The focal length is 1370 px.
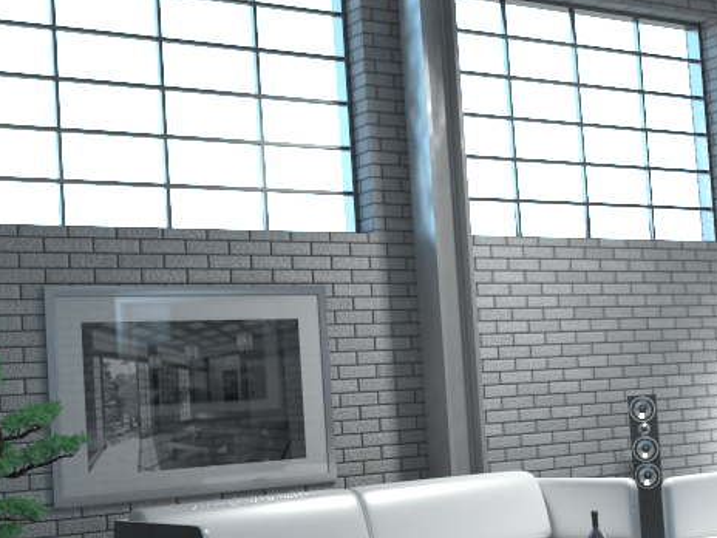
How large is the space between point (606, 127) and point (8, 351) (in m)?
4.12

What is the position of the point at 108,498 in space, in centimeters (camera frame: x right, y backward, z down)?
(-115, -637, 106)

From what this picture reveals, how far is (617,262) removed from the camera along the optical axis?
27.1 feet

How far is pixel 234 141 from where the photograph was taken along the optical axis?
7.18 meters

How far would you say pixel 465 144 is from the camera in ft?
26.3

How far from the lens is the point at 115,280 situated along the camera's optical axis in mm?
6548

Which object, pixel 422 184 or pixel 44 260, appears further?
pixel 422 184

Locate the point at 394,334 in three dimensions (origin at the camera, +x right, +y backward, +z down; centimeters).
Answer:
(20, -735, 35)

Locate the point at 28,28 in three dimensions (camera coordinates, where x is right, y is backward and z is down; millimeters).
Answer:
(-1573, -6692, -1146)

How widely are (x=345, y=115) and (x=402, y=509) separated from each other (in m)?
2.34

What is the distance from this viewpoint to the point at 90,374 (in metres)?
6.41

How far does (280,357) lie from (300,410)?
0.94ft

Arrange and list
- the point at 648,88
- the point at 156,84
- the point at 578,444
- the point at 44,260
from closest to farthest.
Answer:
the point at 44,260 < the point at 156,84 < the point at 578,444 < the point at 648,88

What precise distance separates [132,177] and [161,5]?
0.92 m

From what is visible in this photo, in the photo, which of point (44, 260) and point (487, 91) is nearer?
point (44, 260)

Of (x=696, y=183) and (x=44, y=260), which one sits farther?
(x=696, y=183)

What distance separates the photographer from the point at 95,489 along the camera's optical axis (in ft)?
20.8

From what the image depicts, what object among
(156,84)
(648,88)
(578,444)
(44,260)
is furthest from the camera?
(648,88)

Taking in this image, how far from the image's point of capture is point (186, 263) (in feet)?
22.2

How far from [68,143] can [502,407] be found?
2775 millimetres

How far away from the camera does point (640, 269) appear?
8369 mm

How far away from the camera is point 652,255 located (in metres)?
8.44

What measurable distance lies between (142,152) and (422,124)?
1.48m
